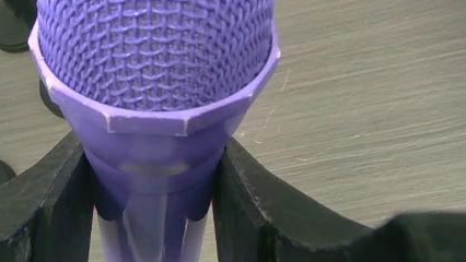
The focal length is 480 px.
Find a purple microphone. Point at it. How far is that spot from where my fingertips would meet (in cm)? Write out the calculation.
Where the fingertips would meet: pixel (153, 142), depth ≈ 14.9 cm
Purple microphone: pixel (154, 43), depth ≈ 8.0 cm
Ahead = object depth - fingertip depth = 8.0 - 14.9 = -6.9 cm
Right of the fingertips ≈ 0.2 cm
Down from the fingertips ≈ -2.5 cm
Straight-line distance = √(ahead² + right² + down²) = √((-6.9)² + 0.2² + (-2.5)²) = 7.3 cm
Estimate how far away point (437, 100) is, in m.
0.472
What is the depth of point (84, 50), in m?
0.081
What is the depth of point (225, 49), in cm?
8.2
